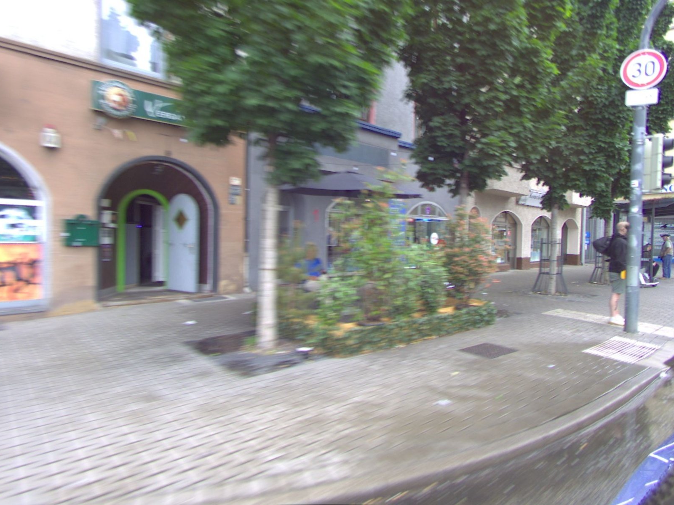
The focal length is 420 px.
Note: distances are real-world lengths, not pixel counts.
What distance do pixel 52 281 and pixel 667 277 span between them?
20.0 metres

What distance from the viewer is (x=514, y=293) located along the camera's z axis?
10714 millimetres

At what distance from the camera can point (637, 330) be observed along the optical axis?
22.9 feet

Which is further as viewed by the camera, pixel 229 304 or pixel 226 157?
pixel 226 157

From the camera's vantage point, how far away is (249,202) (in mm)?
9616

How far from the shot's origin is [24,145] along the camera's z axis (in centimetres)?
675

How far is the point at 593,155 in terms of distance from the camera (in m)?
10.2

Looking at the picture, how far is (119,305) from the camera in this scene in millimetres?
7725

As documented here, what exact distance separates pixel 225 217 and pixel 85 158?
2876 mm

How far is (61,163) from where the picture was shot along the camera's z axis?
711cm

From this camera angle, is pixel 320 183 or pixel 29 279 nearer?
pixel 320 183

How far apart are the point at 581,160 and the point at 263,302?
10.1 m

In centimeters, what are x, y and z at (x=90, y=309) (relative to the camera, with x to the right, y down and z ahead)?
(-444, 98, 745)

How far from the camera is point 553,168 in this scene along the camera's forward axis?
35.1 feet

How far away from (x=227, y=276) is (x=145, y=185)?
2.57 meters

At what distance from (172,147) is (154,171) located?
69 centimetres

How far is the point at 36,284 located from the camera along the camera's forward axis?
713 cm

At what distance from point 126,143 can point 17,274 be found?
9.44ft

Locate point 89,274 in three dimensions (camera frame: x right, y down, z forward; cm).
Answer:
(-449, 38, 750)

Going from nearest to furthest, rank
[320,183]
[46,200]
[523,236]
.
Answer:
[320,183], [46,200], [523,236]

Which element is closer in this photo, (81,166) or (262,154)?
(262,154)

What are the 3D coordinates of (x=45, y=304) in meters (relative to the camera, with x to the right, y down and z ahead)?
(-4.99, 0.86, 7.05)

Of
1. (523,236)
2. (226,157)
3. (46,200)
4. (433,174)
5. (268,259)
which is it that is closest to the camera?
(268,259)
